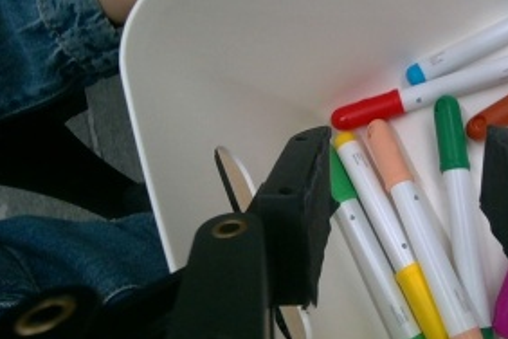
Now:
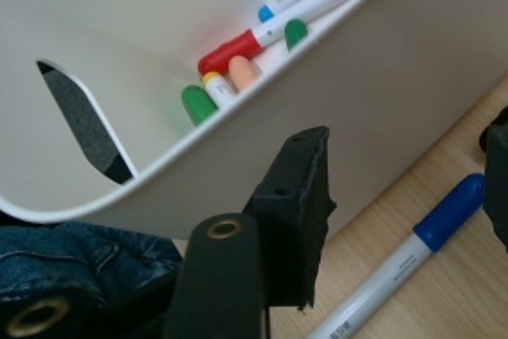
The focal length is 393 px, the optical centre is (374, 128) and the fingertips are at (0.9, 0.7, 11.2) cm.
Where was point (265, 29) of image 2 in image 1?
[414, 95]
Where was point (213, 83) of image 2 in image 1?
[349, 150]
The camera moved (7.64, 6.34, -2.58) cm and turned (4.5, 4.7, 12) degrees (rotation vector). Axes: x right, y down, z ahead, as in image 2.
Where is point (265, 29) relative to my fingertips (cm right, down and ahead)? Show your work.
In image 1: (414, 95)
Lens distortion: small
With the camera's turn undone = (414, 95) rotated by (-4.5, -4.7, -12) degrees = (377, 122)
Parallax in x = 377 - 265 = 112 px
Pixels from centre = 377 - 374 = 3 px
Depth = (focal length * move right - pixels from centre * move ahead) / parallax = (393 * 7.64 - 3 * (-2.58)) / 112 = (3002.52 - (-7.74)) / 112 = 3010.26 / 112 = 26.9 cm
Right of the camera = (x - centre x) * depth / focal length = (265 - 374) * 26.9 / 393 = -7.5 cm
Down from the camera = (y - centre y) * depth / focal length = (29 - 128) * 26.9 / 393 = -6.8 cm
From the fingertips = (right, down, depth) - fingertips = (-7.5, -6.8, 26.9) - (0.9, 0.7, 11.2) = (-8.4, -7.5, 15.7) cm
Between the fingers? no
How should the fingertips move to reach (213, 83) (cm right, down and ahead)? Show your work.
In image 1: (349, 150)
Lens distortion: small
With the camera's turn undone = (349, 150) rotated by (-4.5, -4.7, -12) degrees = (325, 189)
Parallax in x = 325 - 213 = 112 px
Pixels from centre = 325 - 374 = -49 px
Depth = (focal length * move right - pixels from centre * move ahead) / parallax = (393 * 7.64 - (-49) * (-2.58)) / 112 = (3002.52 - 126.42) / 112 = 2876.1 / 112 = 25.7 cm
Right of the camera = (x - centre x) * depth / focal length = (213 - 374) * 25.7 / 393 = -10.5 cm
Down from the camera = (y - centre y) * depth / focal length = (83 - 128) * 25.7 / 393 = -2.9 cm
From the fingertips = (right, down, depth) - fingertips = (-10.5, -2.9, 25.7) - (0.9, 0.7, 11.2) = (-11.4, -3.6, 14.5) cm
Between the fingers? no
